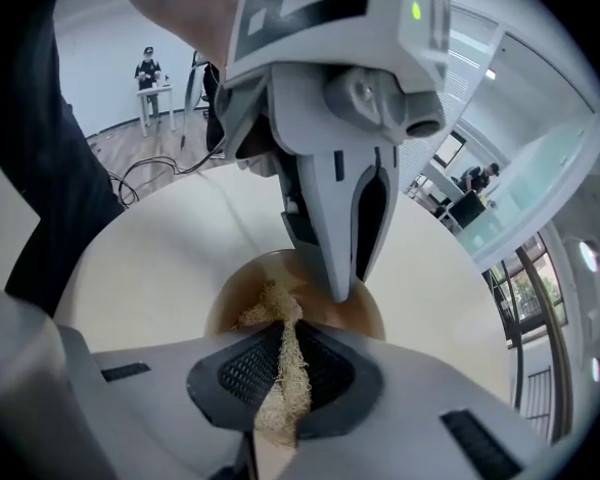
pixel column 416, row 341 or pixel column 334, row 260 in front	pixel column 334, row 260
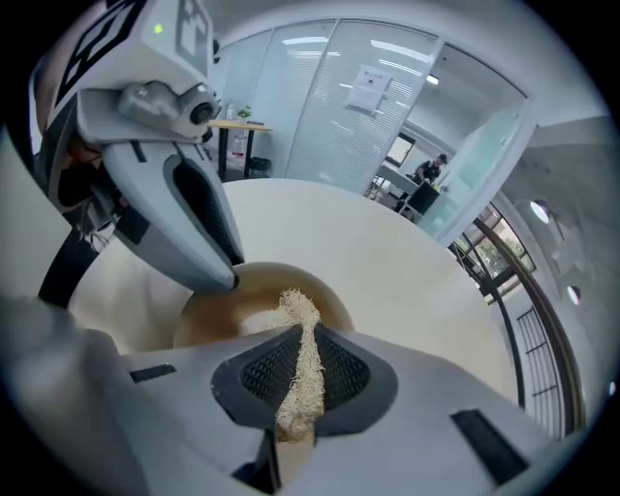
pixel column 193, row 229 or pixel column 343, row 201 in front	pixel column 193, row 229
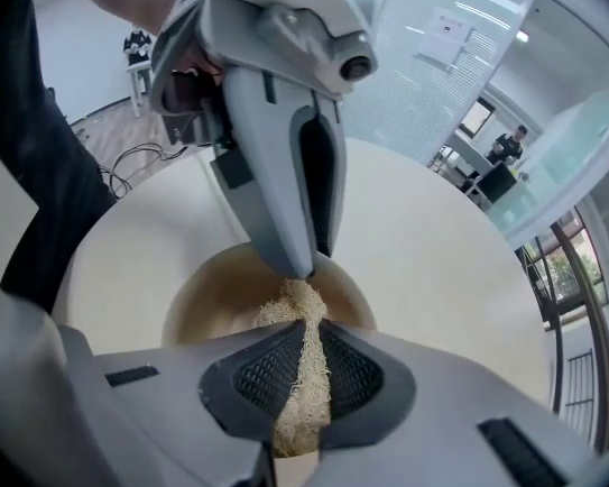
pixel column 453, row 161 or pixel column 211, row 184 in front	pixel column 211, row 184
